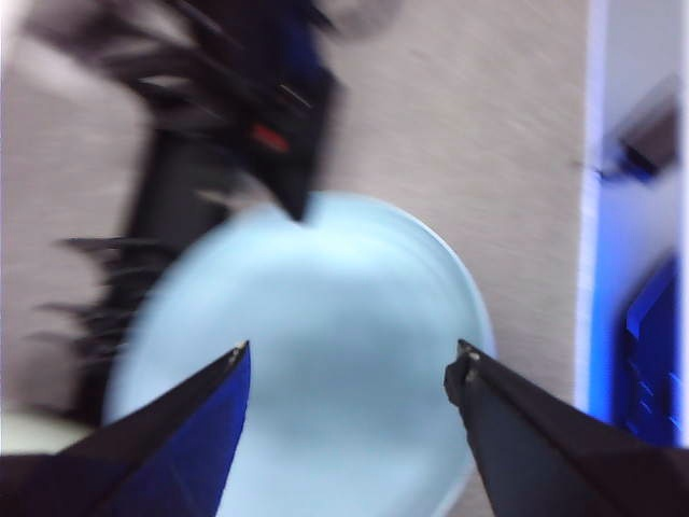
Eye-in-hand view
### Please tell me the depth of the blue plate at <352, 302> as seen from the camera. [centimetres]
27.9 cm

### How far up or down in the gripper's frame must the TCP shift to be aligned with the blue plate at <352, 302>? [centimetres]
4.9 cm down

